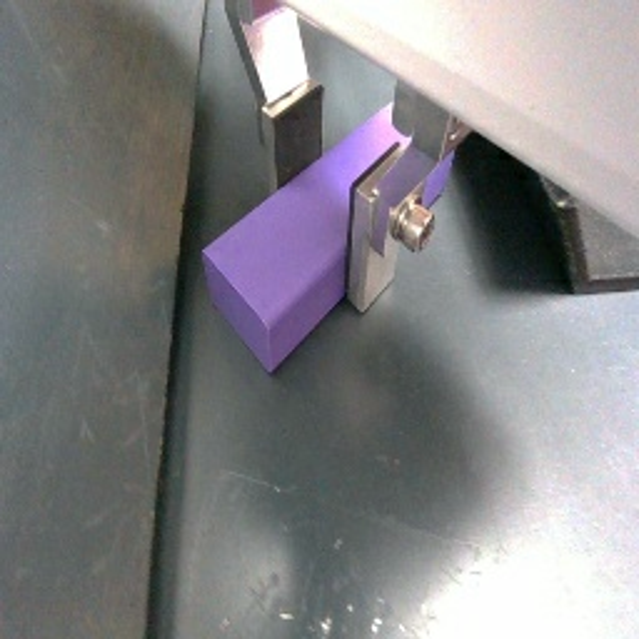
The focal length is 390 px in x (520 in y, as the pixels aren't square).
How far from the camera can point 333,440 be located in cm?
11.8

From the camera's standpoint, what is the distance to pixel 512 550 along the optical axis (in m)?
0.105

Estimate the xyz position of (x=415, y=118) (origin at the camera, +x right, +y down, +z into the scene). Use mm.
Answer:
(27, -40, 103)

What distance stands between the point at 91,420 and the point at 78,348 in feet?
0.047

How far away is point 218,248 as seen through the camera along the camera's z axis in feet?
0.403

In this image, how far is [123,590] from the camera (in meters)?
0.084

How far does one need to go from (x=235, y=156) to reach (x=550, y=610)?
0.168 m

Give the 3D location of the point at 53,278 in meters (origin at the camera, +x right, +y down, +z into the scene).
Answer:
(-0.065, -0.008, 0.098)

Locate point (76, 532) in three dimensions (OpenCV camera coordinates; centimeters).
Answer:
(-5.0, 3.4, 8.1)

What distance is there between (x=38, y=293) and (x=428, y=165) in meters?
0.102

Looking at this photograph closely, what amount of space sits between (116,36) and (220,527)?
0.474 ft

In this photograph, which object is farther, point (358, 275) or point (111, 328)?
point (358, 275)

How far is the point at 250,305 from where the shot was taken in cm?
11.3

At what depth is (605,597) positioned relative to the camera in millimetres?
101

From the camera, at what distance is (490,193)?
172 millimetres

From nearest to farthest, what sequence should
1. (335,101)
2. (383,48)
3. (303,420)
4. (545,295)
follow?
1. (383,48)
2. (303,420)
3. (545,295)
4. (335,101)

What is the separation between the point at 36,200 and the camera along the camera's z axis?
0.334 ft

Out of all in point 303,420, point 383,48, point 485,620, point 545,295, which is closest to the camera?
point 383,48

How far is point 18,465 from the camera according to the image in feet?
0.257

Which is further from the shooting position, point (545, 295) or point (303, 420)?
point (545, 295)

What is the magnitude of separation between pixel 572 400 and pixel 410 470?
6.0 cm

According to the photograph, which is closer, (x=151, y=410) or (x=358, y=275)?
(x=151, y=410)

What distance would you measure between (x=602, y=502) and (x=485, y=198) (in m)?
0.100
